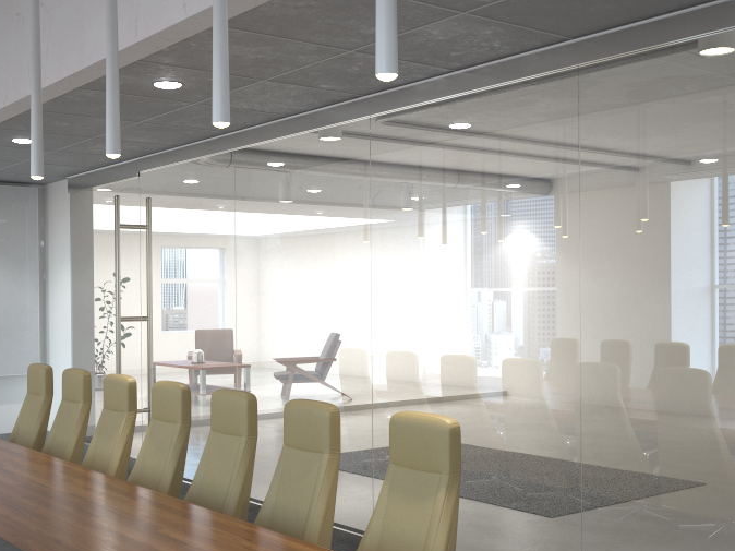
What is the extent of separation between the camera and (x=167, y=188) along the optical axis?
1010 cm

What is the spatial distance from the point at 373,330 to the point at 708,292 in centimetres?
284

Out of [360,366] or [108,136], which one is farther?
[360,366]

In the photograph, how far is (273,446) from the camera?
8520 mm

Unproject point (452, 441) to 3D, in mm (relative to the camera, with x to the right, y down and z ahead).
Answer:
(382, 752, 4376)

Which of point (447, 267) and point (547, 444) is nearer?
point (547, 444)

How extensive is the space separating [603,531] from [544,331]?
1.27 metres

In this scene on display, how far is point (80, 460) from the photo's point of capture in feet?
24.1

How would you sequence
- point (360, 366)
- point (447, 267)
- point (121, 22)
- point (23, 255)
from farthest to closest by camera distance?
point (23, 255)
point (360, 366)
point (447, 267)
point (121, 22)

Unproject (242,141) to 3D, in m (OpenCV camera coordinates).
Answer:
(-1.15, -1.23, 8.89)

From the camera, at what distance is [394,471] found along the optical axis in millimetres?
4633

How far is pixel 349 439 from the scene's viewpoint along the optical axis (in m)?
7.67

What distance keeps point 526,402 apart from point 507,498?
668 millimetres

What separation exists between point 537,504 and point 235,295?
3906 mm

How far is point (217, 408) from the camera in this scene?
580 centimetres

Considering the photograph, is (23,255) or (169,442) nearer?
(169,442)

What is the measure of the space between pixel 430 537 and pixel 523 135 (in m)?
2.96

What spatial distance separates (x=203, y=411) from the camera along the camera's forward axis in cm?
949

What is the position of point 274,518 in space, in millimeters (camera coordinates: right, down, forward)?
(-499, 1301, 5123)

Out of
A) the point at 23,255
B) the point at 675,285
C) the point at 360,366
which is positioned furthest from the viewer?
the point at 23,255

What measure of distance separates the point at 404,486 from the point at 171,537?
3.61 ft

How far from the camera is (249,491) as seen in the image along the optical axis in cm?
551

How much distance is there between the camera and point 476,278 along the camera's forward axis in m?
6.61
